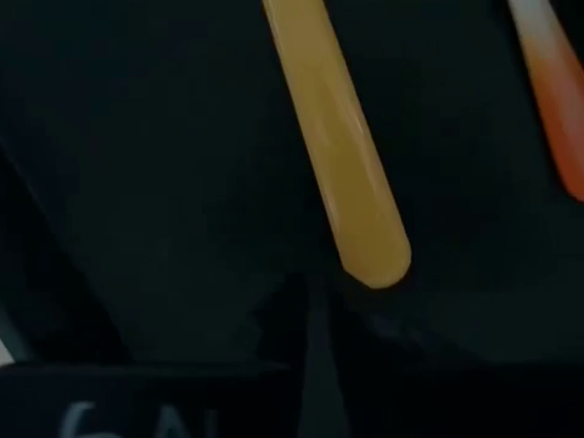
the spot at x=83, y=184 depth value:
12.3 cm.
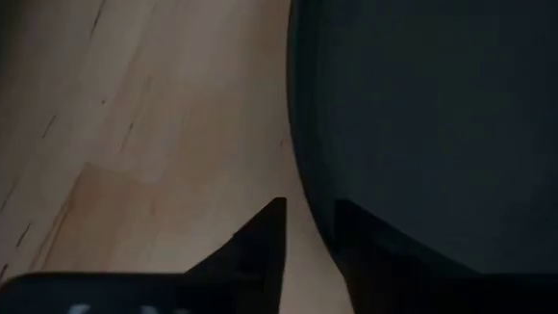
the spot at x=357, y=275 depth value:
8.1 cm.
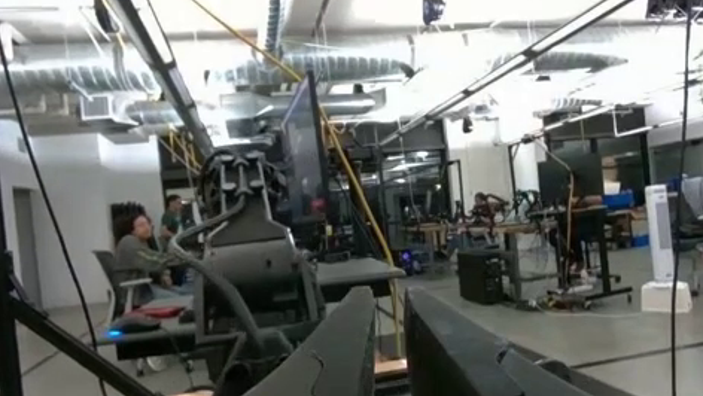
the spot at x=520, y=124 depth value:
555.9 cm.
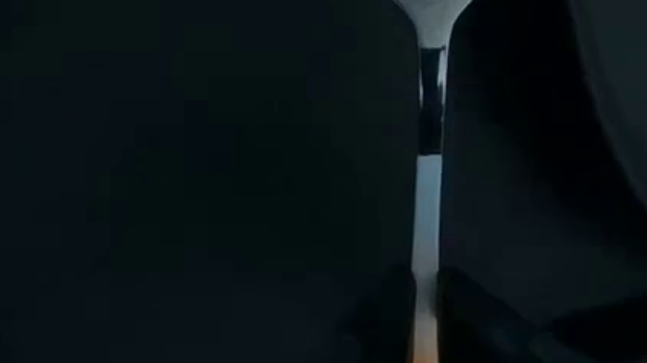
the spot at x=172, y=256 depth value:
14.4 cm.
